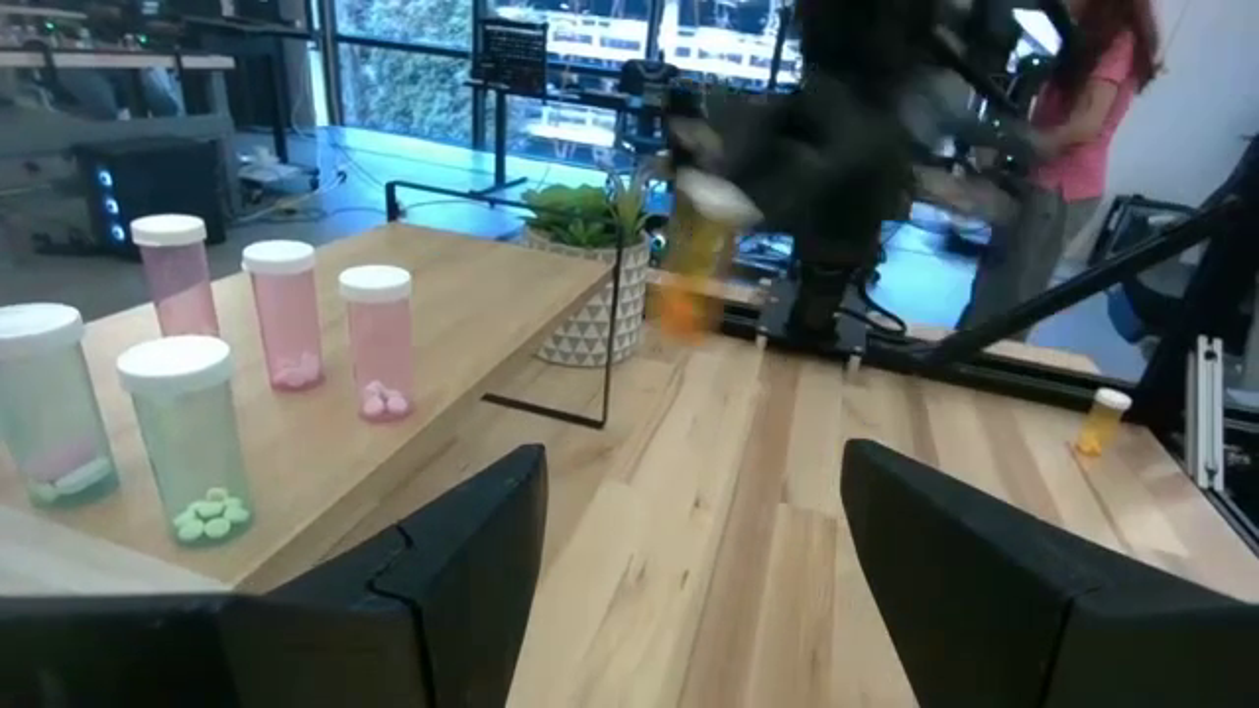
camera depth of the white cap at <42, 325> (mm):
184
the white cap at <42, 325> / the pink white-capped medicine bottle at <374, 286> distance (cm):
10
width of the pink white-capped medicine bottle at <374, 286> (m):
0.02
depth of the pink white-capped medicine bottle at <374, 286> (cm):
24
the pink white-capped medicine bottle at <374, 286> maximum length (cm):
7
